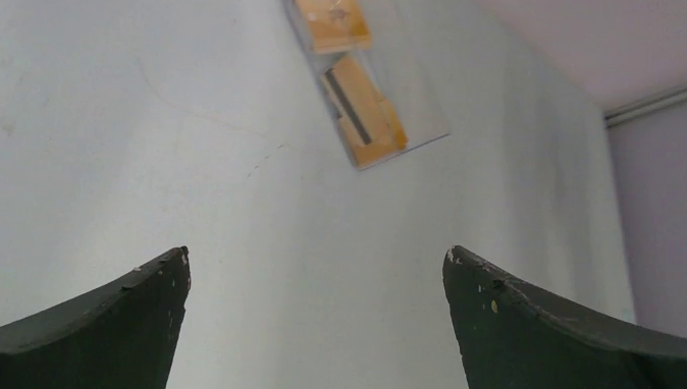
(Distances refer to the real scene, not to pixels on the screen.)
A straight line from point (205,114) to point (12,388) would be 31.9 cm long.
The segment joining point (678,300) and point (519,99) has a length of 46.3 cm.
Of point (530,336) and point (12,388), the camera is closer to point (12,388).
